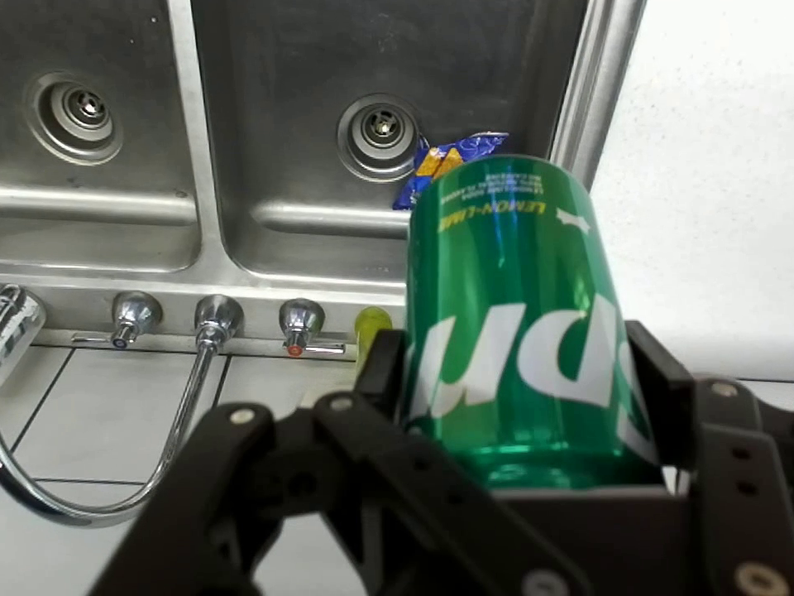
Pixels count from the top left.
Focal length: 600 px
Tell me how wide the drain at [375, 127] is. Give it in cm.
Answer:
roughly 10.5 centimeters
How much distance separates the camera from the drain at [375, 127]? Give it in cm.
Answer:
79.3 centimeters from the camera.
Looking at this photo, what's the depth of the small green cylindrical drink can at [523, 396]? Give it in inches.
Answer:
4.8 inches from the camera.
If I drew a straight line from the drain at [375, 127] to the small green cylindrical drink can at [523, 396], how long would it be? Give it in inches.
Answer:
It's about 28.1 inches.
